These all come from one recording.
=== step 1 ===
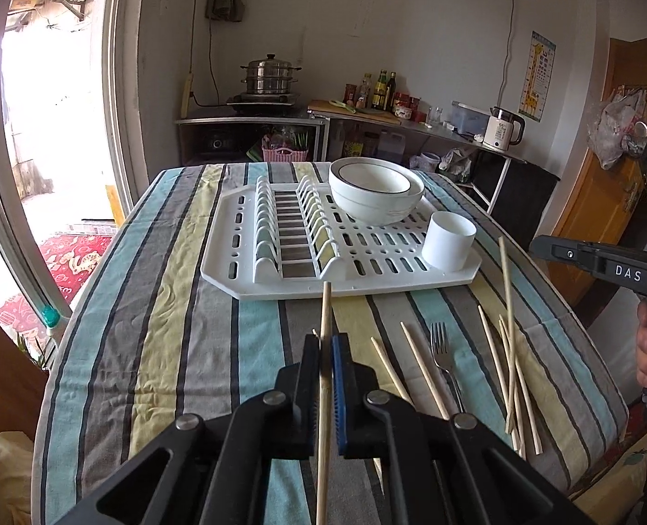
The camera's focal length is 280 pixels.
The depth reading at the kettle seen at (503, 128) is 112 cm.
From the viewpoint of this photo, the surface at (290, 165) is 62 cm away.
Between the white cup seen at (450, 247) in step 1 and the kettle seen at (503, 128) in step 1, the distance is 128 cm.
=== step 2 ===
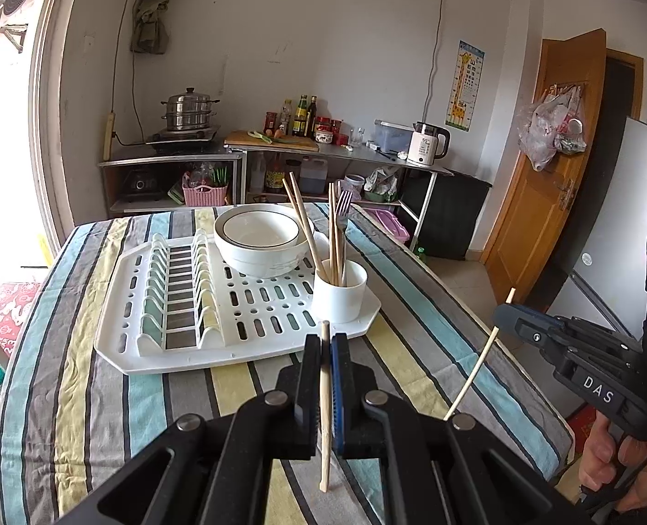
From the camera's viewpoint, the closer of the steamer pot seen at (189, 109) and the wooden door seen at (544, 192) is the steamer pot.
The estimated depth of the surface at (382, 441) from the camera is 6 cm.
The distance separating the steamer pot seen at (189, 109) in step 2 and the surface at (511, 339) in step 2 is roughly 217 cm.
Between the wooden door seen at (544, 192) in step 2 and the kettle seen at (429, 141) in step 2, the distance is 82 cm.
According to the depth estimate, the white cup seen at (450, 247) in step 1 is 35 cm from the camera.
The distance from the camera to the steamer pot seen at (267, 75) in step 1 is 115 cm.
